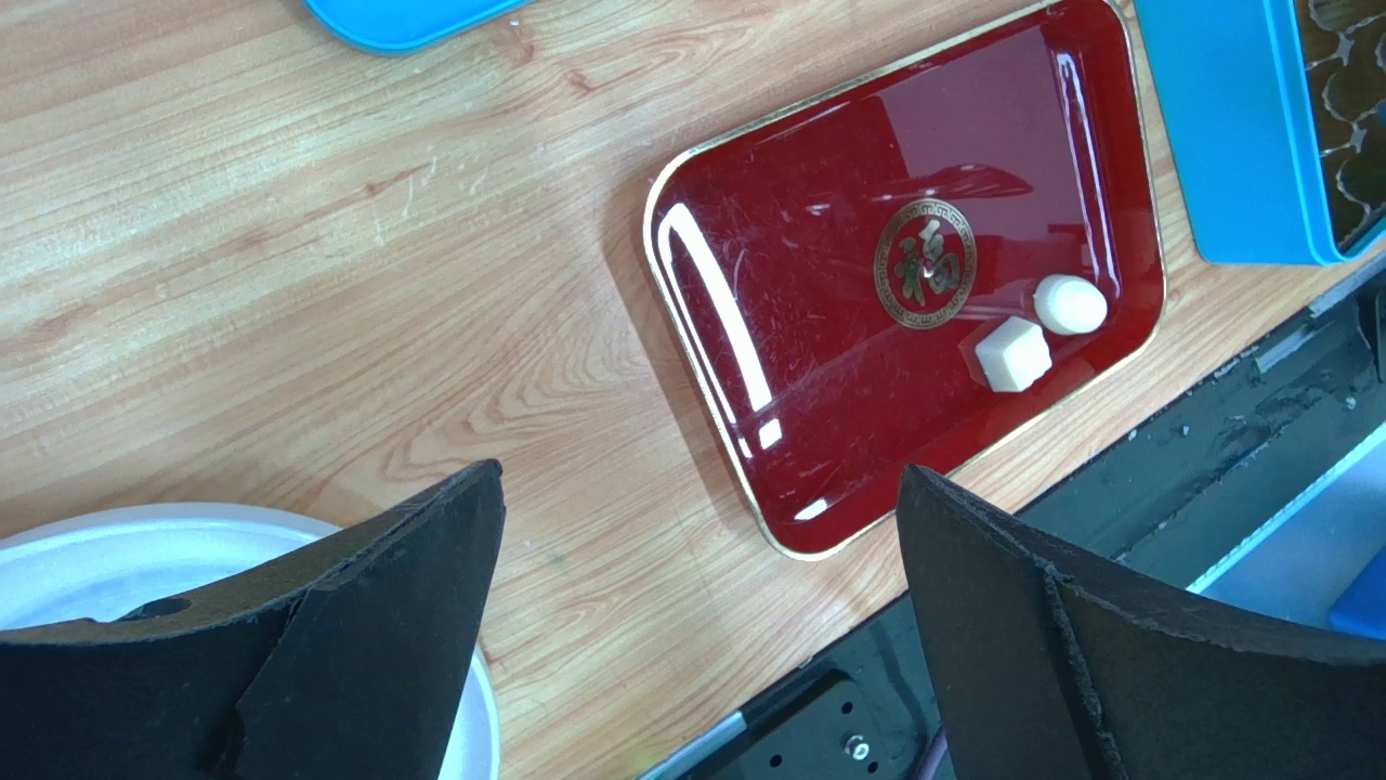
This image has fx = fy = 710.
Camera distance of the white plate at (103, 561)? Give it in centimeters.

19.4

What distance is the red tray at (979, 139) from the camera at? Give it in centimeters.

30.0

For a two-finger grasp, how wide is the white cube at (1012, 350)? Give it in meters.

0.031

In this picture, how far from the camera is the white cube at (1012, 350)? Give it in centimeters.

30.8

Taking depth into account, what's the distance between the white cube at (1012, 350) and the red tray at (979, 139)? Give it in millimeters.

92

